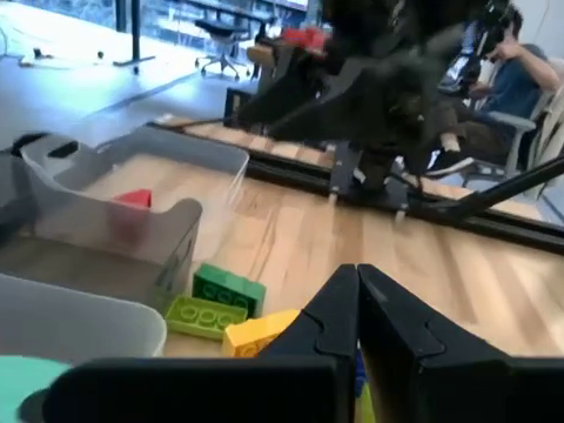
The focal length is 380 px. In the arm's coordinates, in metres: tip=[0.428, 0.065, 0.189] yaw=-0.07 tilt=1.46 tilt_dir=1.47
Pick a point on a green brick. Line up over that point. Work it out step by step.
Green brick: pixel (199, 317)
Going straight down, the gripper lands: below the picture
Offset right in the picture ~ -0.083 m
Offset up in the picture ~ 0.161 m
Picture right, in the arm's axes = (cos(yaw), sin(yaw)) = (cos(-0.07), sin(-0.07)) = (0.998, -0.070)
Picture up, in the arm's axes = (-sin(yaw), cos(yaw)) = (0.070, 0.998)
Move = offset right * picture right + offset up * picture up = -0.083 * (0.998, -0.070) + 0.161 * (0.070, 0.998) = (-0.072, 0.166) m
Target = tip + move = (0.428, 0.065) + (-0.072, 0.166) = (0.356, 0.231) m
Length of the move = sqrt((-0.072)**2 + 0.166**2) = 0.181 m
Lined up before moving (within 0.02 m)? 0.181 >= 0.02, so no
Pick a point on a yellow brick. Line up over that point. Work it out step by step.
Yellow brick: pixel (248, 335)
Going straight down, the gripper lands: below the picture
Offset right in the picture ~ -0.038 m
Offset up in the picture ~ 0.131 m
Picture right, in the arm's axes = (cos(yaw), sin(yaw)) = (cos(-0.07), sin(-0.07)) = (0.998, -0.070)
Picture up, in the arm's axes = (-sin(yaw), cos(yaw)) = (0.070, 0.998)
Move = offset right * picture right + offset up * picture up = -0.038 * (0.998, -0.070) + 0.131 * (0.070, 0.998) = (-0.029, 0.133) m
Target = tip + move = (0.428, 0.065) + (-0.029, 0.133) = (0.399, 0.198) m
Length of the move = sqrt((-0.029)**2 + 0.133**2) = 0.136 m
Lined up before moving (within 0.02 m)? 0.136 >= 0.02, so no
